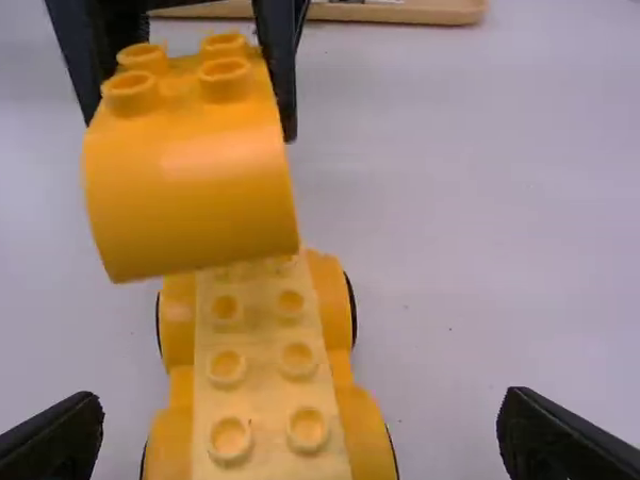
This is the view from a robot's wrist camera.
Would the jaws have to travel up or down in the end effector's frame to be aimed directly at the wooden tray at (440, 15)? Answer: up
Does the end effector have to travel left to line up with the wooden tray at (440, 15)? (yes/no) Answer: no
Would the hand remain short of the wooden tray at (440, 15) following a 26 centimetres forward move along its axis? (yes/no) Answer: yes
